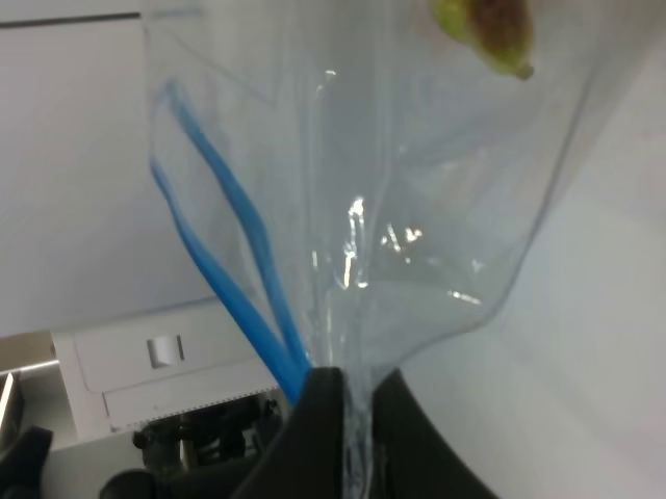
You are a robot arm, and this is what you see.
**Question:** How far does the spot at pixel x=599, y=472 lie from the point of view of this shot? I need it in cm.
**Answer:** It's 8.2 cm away.

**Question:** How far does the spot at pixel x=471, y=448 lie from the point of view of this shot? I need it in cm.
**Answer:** It's 25.6 cm away.

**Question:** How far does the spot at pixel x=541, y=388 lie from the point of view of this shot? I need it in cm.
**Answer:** It's 20.9 cm away.

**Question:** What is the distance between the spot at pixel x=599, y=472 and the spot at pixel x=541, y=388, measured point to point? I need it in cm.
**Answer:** Approximately 13.2 cm.

